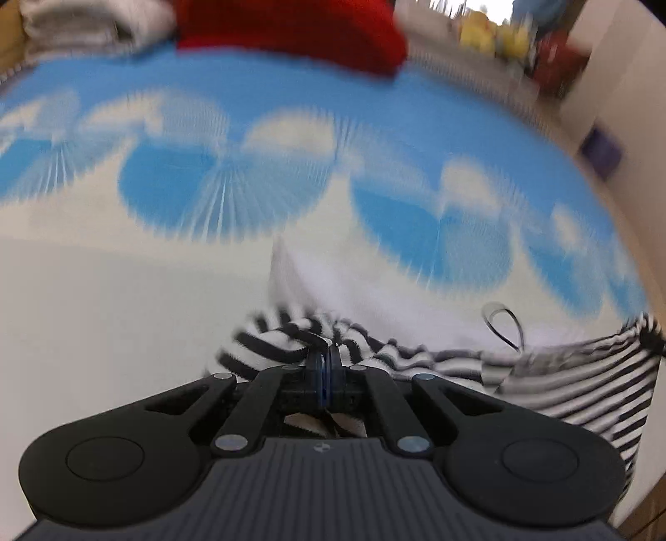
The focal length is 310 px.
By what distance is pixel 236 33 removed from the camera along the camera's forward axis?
53.5cm

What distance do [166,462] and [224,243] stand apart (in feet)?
0.815

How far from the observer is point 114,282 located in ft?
0.743

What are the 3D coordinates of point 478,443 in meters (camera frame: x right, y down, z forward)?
(0.034, 0.037, 0.056)

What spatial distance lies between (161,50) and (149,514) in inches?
33.51

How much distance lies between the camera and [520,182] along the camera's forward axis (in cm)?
55.6

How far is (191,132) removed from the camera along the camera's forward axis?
0.361m

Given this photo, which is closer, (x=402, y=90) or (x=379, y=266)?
(x=379, y=266)

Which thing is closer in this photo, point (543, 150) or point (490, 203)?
point (490, 203)

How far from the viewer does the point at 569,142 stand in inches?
40.24

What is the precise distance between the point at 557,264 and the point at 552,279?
0.054m

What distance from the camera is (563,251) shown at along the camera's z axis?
0.461m

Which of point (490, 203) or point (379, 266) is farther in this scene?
point (490, 203)

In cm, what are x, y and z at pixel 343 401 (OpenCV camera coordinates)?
(0.6, 4.2, 10.1)

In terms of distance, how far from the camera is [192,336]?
224 millimetres

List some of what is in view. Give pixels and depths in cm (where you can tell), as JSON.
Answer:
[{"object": "red folded garment", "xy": [291, 29], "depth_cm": 53.6}, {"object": "blue-and-white cloud-patterned cloth", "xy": [291, 175], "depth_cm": 35.8}, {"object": "small black-and-white striped garment", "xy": [561, 387]}]

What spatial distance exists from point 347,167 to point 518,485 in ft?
1.320

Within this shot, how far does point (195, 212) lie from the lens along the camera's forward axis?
0.949ft
